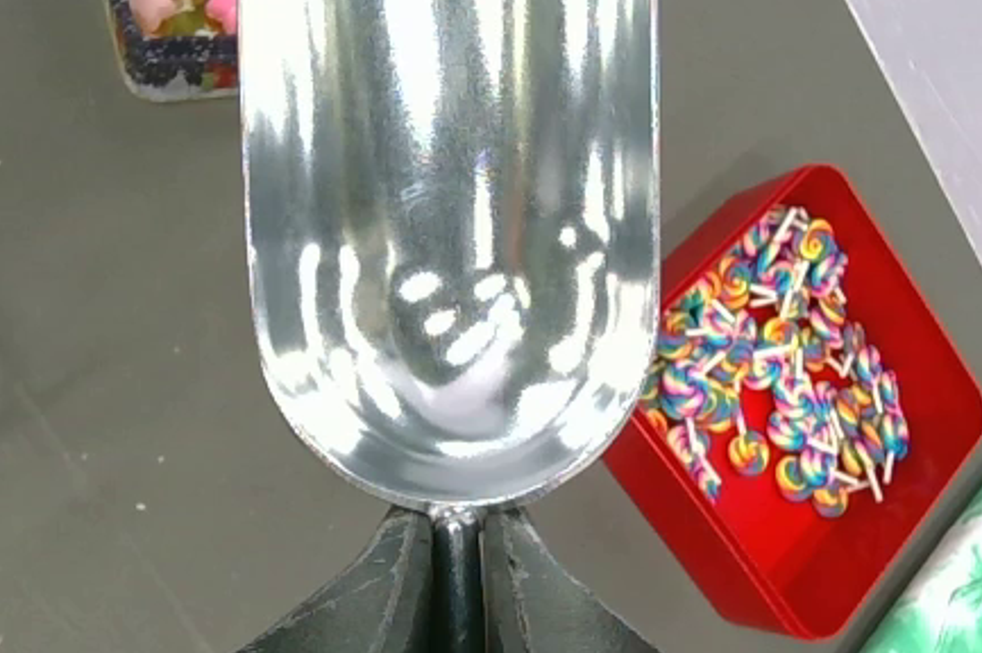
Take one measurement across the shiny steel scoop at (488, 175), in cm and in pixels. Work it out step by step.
Actual size ≈ 5.7 cm
Edges: (246, 175), (656, 175)
Size in pixels = 656 − 246 = 410 px
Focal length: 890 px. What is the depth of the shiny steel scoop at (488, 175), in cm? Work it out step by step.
Distance = focal length × actual size ÷ size in pixels = 890 × 5.7 ÷ 410 = 12.4 cm
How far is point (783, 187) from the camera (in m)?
0.447
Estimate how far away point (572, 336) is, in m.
0.125
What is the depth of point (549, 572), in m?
0.104
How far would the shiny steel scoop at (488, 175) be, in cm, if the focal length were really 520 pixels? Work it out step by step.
Distance = focal length × actual size ÷ size in pixels = 520 × 5.7 ÷ 410 = 7.2 cm
